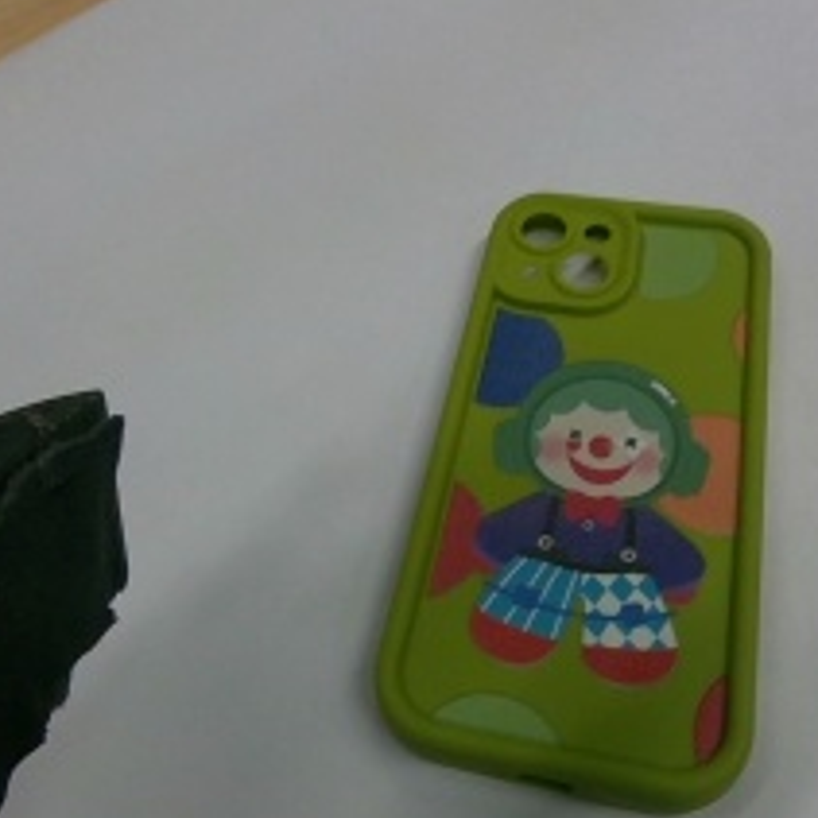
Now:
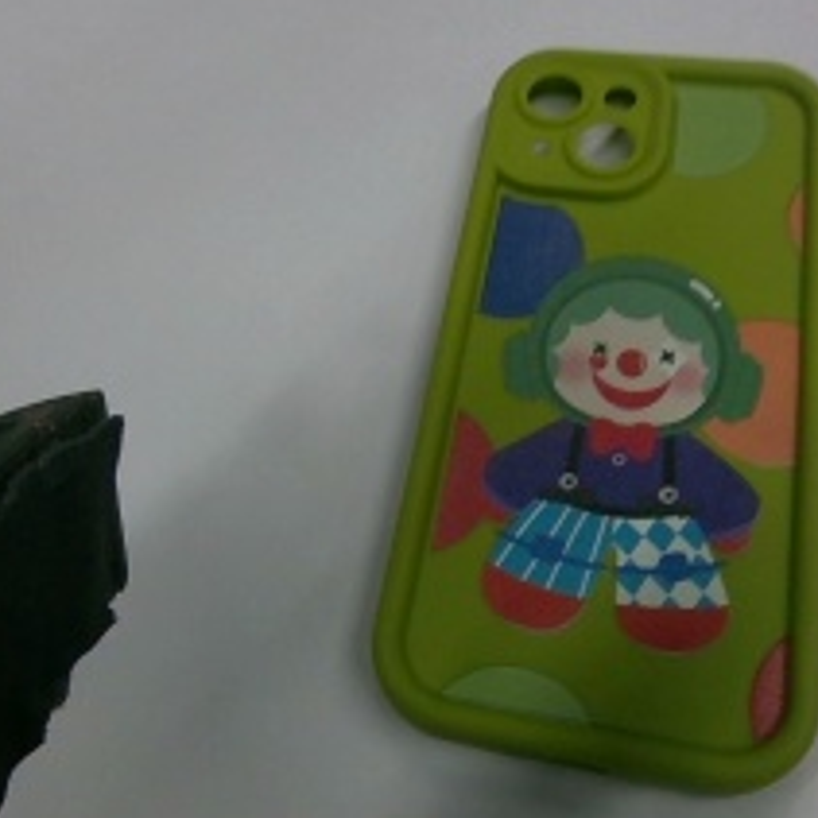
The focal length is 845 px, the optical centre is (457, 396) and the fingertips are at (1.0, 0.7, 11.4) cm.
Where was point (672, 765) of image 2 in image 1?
[627, 780]
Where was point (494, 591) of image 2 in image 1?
[479, 631]
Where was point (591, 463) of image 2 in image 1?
[565, 527]
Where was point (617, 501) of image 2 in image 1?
[585, 559]
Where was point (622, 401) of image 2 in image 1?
[592, 477]
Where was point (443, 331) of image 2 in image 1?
[444, 416]
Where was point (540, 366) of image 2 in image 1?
[524, 446]
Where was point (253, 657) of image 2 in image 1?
[265, 688]
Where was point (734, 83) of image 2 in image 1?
[690, 225]
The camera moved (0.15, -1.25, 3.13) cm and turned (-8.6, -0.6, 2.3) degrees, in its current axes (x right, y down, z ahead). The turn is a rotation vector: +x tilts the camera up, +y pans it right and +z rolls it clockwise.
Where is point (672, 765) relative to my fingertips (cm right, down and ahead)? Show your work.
Same point in image 1: (627, 780)
Lens distortion: small
Without the rotation = (627, 780) rotated by (8.6, 0.6, -2.3) degrees = (639, 630)
Disparity in y = 630 - 765 = -135 px
Pixels from centre = 630 - 396 = 234 px
Depth = (focal length * move down - pixels from centre * move ahead) / disparity = (845 * (-1.25) - 234 * 3.13) / (-135) = (-1056.25 - 732.42) / (-135) = -1788.67 / (-135) = 13.2 cm
Right of the camera = (x - centre x) * depth / focal length = (672 - 457) * 13.2 / 845 = 3.4 cm
Down from the camera = (y - centre y) * depth / focal length = (765 - 396) * 13.2 / 845 = 5.8 cm
From the fingertips = (right, down, depth) - fingertips = (3.4, 5.8, 13.2) - (1.0, 0.7, 11.4) = (2.4, 5.1, 1.8) cm
Would the fingertips close on that exact spot? no
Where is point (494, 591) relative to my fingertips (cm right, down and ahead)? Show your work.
Same point in image 1: (479, 631)
Lens distortion: small
Without the rotation = (479, 631) rotated by (8.6, 0.6, -2.3) degrees = (494, 498)
Disparity in y = 498 - 591 = -93 px
Pixels from centre = 498 - 396 = 102 px
Depth = (focal length * move down - pixels from centre * move ahead) / disparity = (845 * (-1.25) - 102 * 3.13) / (-93) = (-1056.25 - 319.26) / (-93) = -1375.51 / (-93) = 14.8 cm
Right of the camera = (x - centre x) * depth / focal length = (494 - 457) * 14.8 / 845 = 0.6 cm
Down from the camera = (y - centre y) * depth / focal length = (591 - 396) * 14.8 / 845 = 3.4 cm
From the fingertips = (right, down, depth) - fingertips = (0.6, 3.4, 14.8) - (1.0, 0.7, 11.4) = (-0.4, 2.7, 3.4) cm
Would the fingertips close on that exact spot? no
